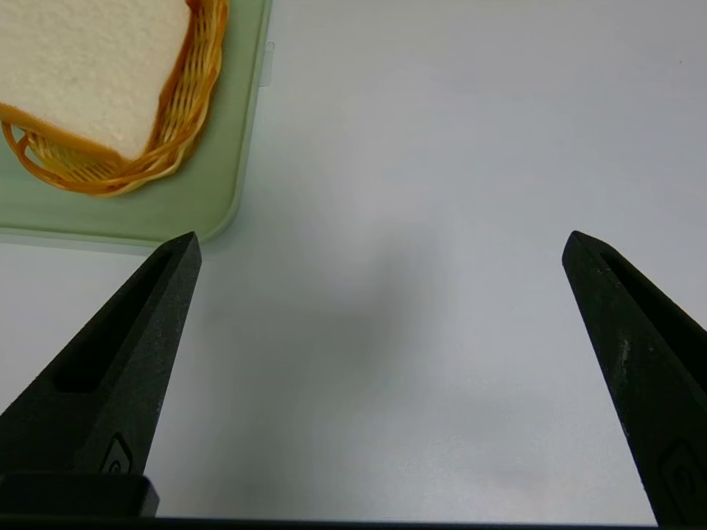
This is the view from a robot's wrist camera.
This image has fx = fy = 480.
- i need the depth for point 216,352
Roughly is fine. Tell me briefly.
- Around 252mm.
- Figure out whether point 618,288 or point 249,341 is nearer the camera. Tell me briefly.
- Point 618,288 is nearer the lens.
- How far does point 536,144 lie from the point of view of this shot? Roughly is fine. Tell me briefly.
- I'd say 273mm.
